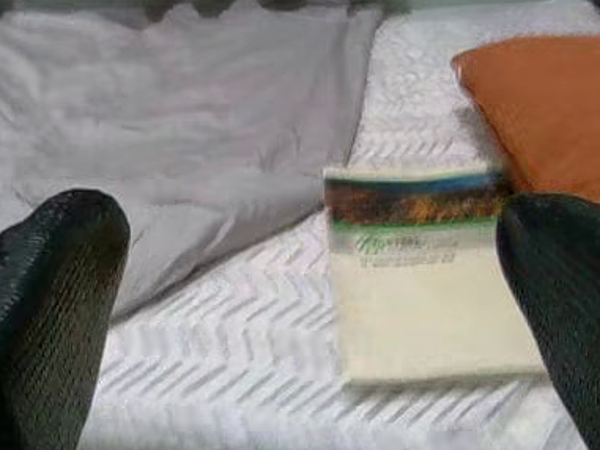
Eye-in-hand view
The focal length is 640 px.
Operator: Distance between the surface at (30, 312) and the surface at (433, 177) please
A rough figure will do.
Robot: My estimate is 628 millimetres.
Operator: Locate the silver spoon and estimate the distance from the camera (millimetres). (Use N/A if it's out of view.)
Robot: N/A
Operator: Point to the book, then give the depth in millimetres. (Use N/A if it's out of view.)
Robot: (416, 266), 549 millimetres
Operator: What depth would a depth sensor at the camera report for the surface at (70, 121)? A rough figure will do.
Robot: Roughly 852 millimetres.
